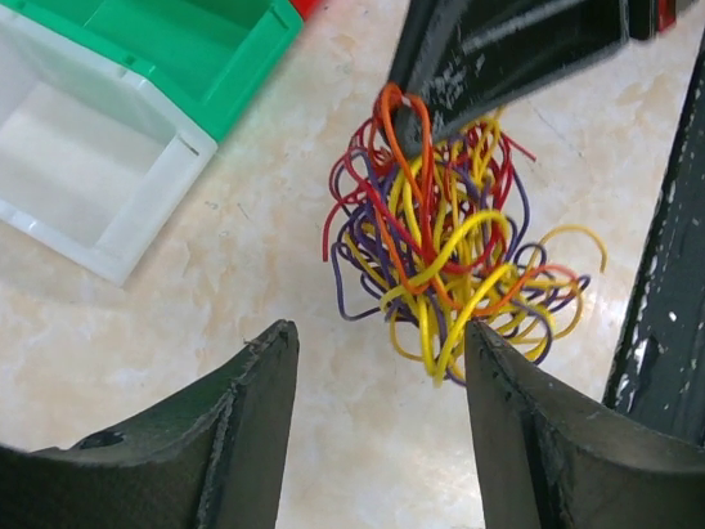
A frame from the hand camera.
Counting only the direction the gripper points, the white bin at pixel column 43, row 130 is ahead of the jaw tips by 27.2 centimeters.
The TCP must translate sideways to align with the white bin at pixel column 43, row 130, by 26.1 centimeters left.
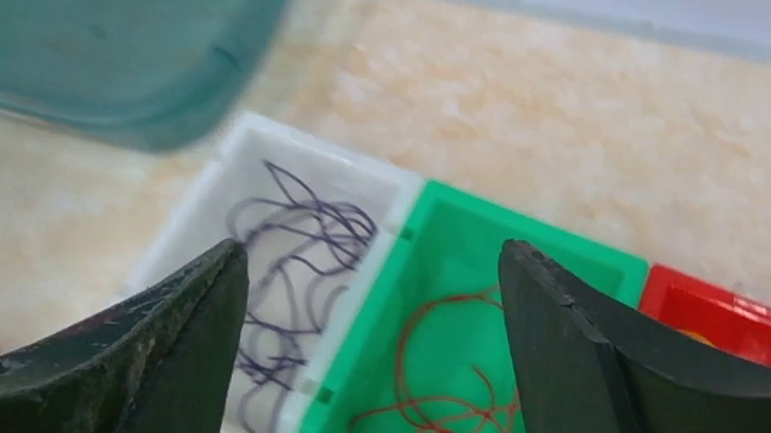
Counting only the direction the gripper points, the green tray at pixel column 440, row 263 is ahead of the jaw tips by 12.1 centimeters.
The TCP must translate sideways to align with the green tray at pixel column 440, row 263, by 3.4 centimeters right.
